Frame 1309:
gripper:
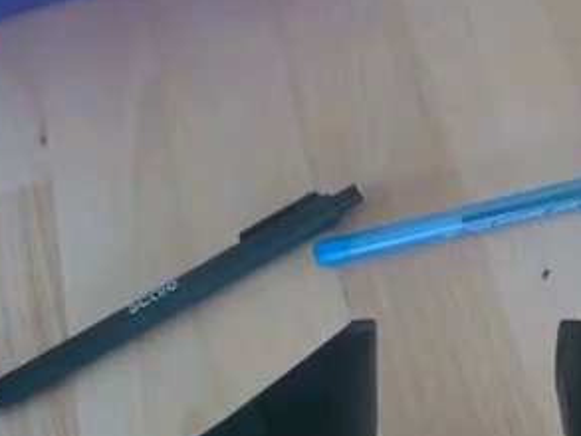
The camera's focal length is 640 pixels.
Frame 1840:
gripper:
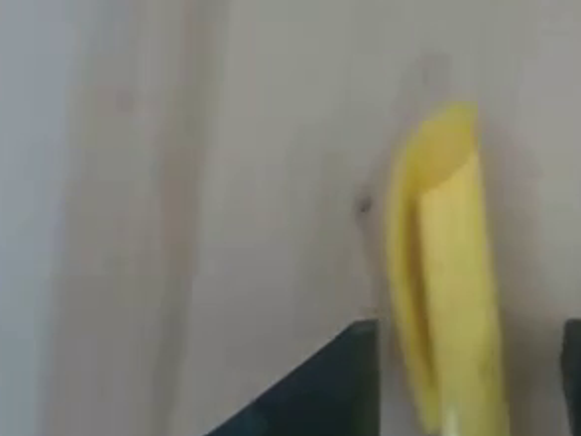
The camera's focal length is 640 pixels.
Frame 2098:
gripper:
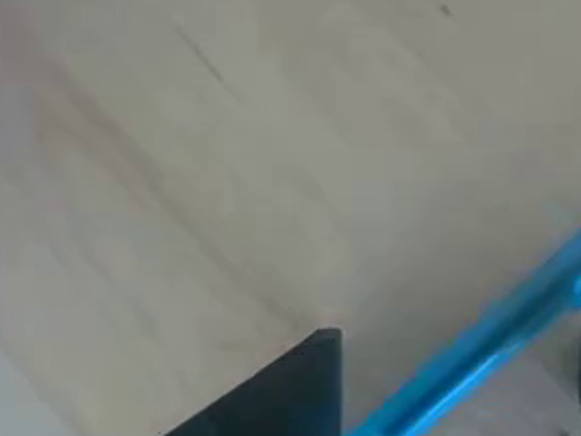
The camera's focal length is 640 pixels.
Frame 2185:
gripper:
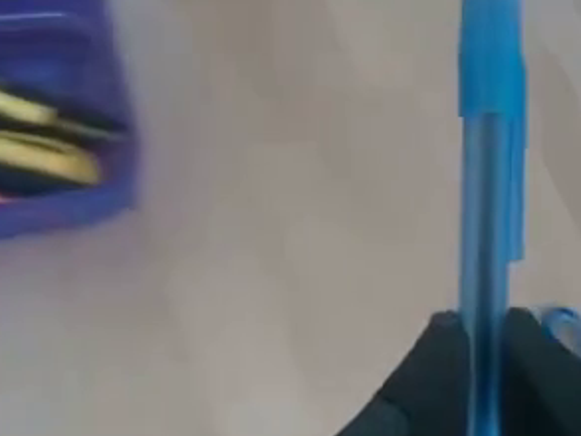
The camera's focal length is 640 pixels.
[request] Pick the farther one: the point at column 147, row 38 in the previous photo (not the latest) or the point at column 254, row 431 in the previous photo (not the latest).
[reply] point at column 147, row 38 in the previous photo (not the latest)
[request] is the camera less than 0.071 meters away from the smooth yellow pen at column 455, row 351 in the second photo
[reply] No.
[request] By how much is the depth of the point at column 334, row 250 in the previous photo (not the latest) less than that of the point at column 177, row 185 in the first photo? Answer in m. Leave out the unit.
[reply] 0.126
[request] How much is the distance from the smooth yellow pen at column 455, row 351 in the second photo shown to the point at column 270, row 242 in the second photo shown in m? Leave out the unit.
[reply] 0.038
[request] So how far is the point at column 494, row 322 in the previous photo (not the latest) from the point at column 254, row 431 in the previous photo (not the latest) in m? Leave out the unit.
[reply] 0.051
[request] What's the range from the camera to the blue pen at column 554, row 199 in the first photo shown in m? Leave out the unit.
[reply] 0.191
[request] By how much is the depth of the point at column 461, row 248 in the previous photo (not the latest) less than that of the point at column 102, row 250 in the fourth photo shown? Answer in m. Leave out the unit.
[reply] 0.228
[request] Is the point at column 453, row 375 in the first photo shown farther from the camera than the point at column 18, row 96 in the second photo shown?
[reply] Yes.
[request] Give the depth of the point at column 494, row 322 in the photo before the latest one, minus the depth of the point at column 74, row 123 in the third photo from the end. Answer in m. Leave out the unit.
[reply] -0.025
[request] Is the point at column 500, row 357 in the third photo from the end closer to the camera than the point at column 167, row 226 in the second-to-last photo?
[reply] Yes.
